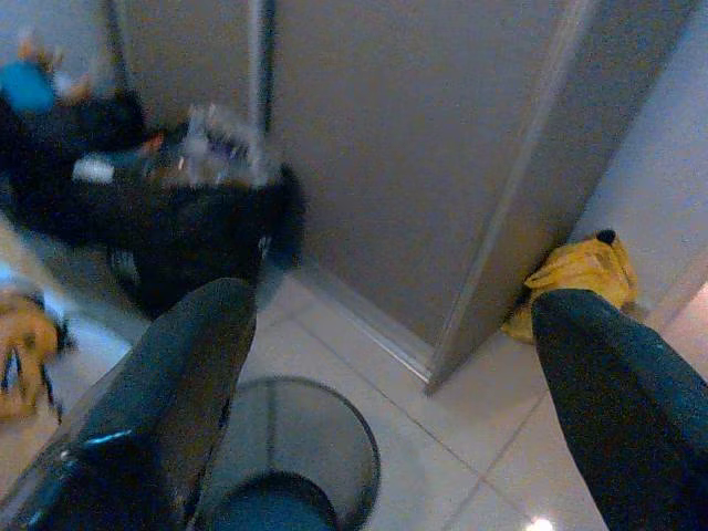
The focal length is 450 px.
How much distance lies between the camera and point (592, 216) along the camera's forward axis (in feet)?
3.71

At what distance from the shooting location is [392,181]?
0.85 meters

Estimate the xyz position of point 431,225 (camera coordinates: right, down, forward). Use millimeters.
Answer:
(135, -72, 822)

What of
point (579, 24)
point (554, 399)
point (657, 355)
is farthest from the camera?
point (579, 24)

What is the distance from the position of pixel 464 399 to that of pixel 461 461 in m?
0.13

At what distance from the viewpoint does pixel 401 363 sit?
98.7 cm

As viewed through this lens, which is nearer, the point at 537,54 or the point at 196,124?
the point at 537,54

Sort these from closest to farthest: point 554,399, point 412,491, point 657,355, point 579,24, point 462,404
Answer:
point 657,355
point 554,399
point 579,24
point 412,491
point 462,404

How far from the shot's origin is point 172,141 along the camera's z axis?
0.98 meters

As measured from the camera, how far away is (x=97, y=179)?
85.4 centimetres

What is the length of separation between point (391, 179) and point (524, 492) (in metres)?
0.62

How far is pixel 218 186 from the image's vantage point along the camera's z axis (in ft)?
2.86

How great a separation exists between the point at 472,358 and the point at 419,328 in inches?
6.76

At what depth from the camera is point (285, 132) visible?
3.296 ft

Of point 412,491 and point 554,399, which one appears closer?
point 554,399

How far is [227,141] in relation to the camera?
37.03 inches

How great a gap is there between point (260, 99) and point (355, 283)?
0.46 m

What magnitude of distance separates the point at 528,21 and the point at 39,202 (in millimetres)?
1103

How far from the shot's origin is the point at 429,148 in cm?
76.1

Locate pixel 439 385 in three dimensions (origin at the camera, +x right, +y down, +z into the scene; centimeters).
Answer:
(17.2, 25.4, 94.6)

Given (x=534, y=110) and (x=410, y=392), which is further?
(x=410, y=392)

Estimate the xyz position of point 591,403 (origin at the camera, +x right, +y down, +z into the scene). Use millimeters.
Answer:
(42, 25, 80)
